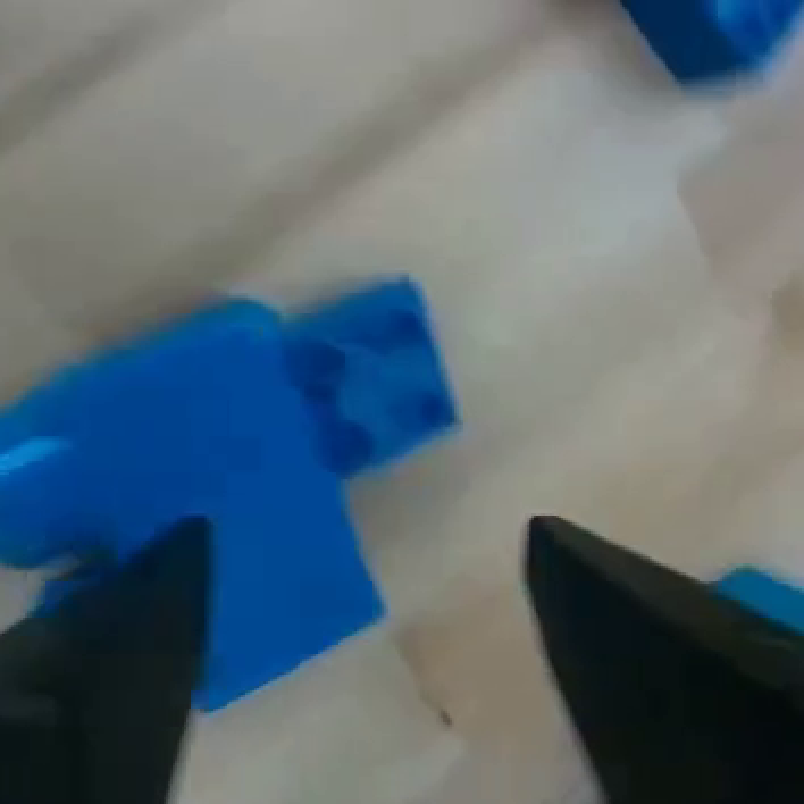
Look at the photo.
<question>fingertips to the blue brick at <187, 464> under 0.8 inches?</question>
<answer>no</answer>
